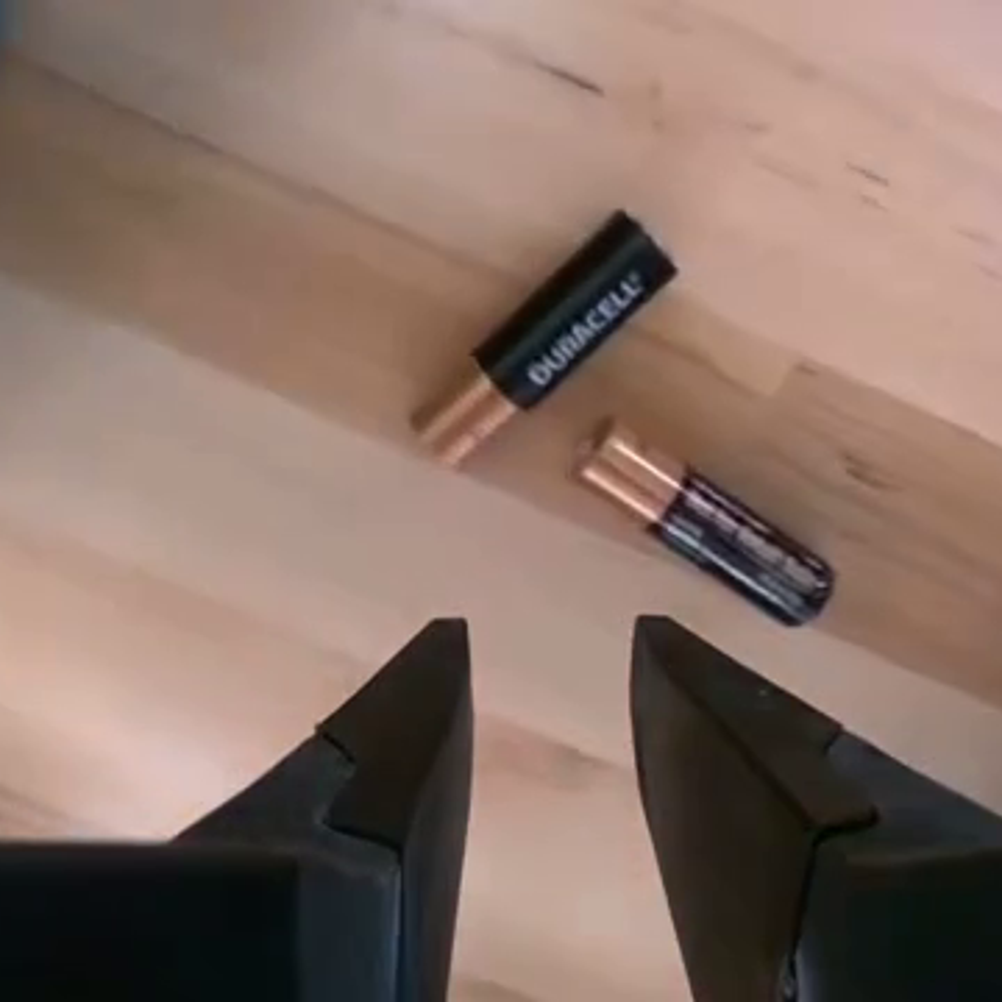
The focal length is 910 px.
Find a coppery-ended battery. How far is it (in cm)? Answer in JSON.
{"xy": [608, 279], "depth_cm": 13.7}
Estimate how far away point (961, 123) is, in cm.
13.4
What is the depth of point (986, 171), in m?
0.136
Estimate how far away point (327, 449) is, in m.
0.162
